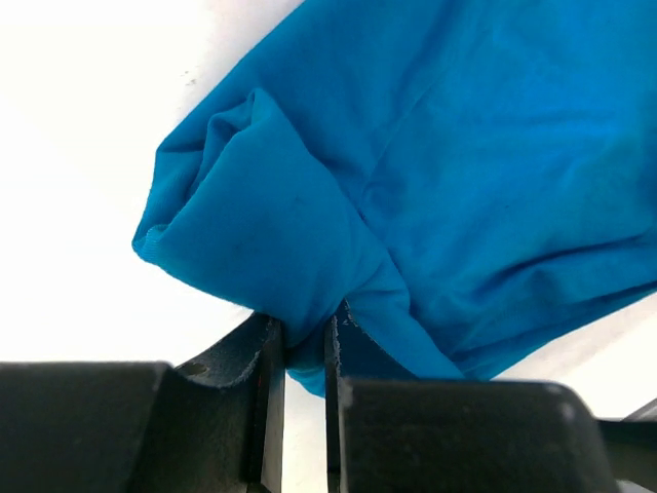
Please report the distance between the lens and point (320, 240). Report lengths in cm. No need to be exact. Spell it out.
=> Fifteen centimetres
Which is farther out, point (159, 143) or point (437, 211)?
=> Point (437, 211)
What's the as-the-crow-flies distance from point (140, 16) to point (93, 475) (cm)? No need to be exact. Spell it out.
=> Thirteen centimetres
How much distance separates the camera from point (140, 16) (cm)? No need to be exact. Spell it out.
=> Twelve centimetres
Could you tell me how far apart point (320, 240) and point (124, 136) really are (cm)? No need to be exact. Spell it out.
=> Eight centimetres
